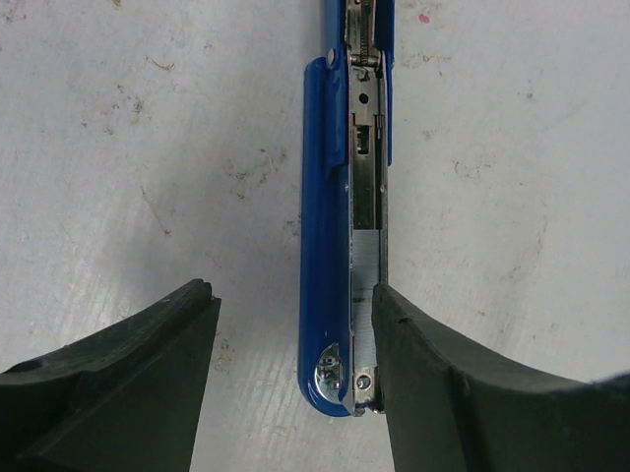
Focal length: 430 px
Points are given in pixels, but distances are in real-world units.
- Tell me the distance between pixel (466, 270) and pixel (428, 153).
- 5.9 cm
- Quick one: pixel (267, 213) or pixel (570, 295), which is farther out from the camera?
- pixel (570, 295)
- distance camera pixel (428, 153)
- 19.9 cm
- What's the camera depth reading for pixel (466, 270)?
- 20.7 cm
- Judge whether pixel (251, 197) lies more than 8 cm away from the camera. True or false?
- true
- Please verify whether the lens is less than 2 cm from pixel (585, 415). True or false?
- false
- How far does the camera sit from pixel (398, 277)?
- 19.7 cm
